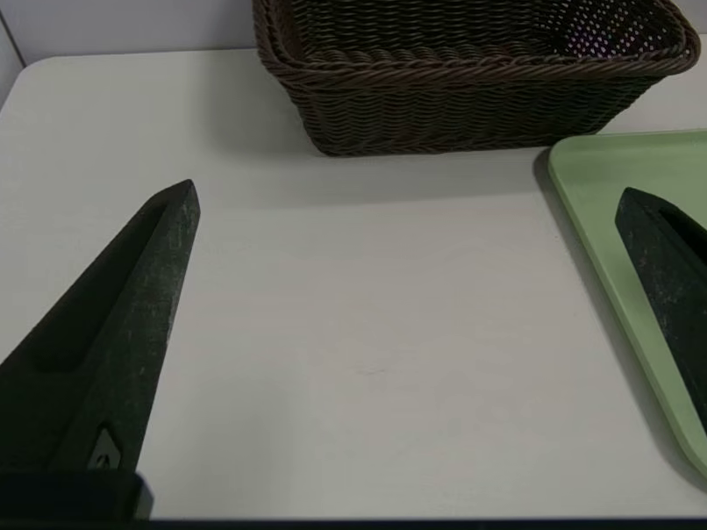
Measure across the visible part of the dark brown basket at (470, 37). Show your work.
True size ≈ 29.6 cm
Edge pixels: (257, 44), (693, 30)
Size in pixels = √((693 − 257)² + (44 − 30)²) = 436 px
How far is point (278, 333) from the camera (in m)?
0.33
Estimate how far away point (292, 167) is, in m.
0.43
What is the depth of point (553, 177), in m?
0.41
